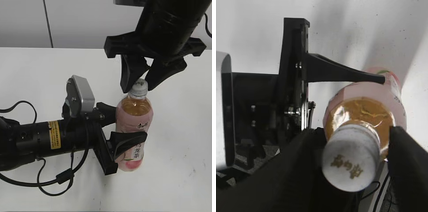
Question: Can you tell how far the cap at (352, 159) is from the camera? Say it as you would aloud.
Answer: ten centimetres

